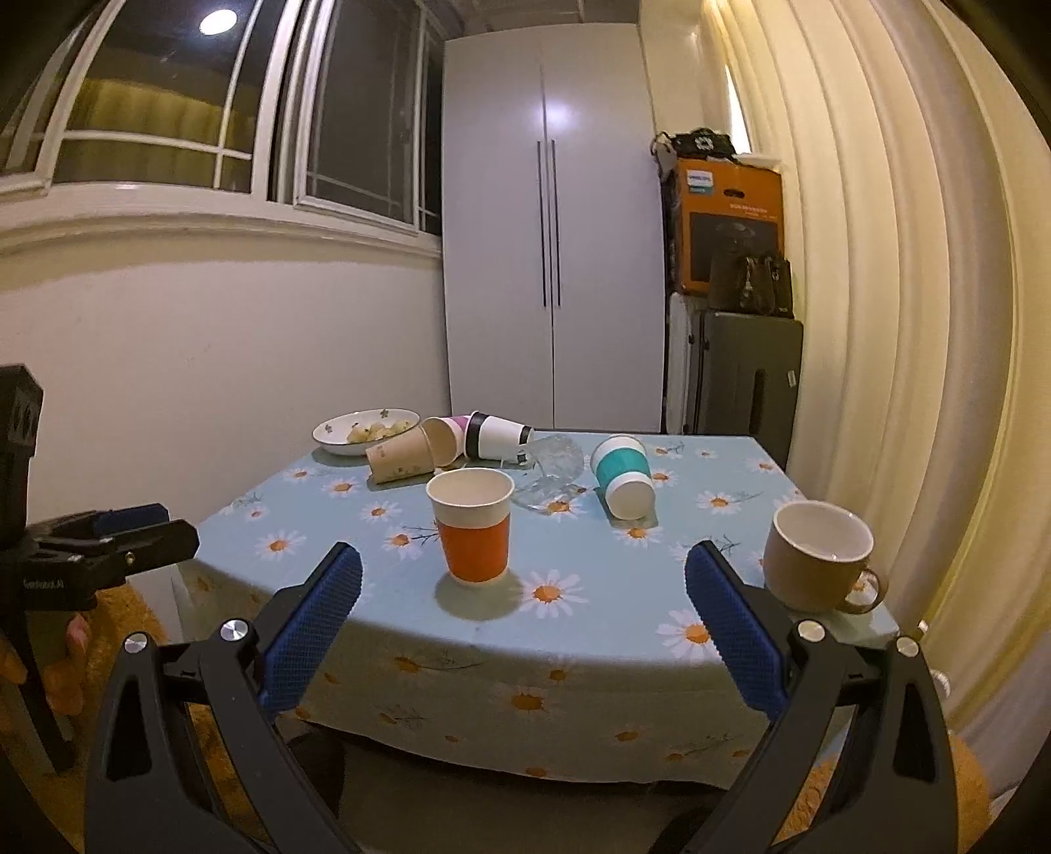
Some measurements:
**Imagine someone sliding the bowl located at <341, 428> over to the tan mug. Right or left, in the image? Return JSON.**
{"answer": "right"}

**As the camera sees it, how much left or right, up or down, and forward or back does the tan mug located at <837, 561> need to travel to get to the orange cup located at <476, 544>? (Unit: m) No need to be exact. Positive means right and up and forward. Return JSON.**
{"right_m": -0.27, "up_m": 0.01, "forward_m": 0.10}

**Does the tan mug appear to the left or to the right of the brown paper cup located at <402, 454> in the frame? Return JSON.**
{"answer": "right"}

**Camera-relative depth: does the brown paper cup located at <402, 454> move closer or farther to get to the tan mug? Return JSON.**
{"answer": "closer"}

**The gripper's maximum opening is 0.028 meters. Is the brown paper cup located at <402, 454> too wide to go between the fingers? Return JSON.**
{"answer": true}

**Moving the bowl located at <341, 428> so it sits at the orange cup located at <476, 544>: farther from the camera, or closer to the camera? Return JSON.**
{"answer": "closer"}

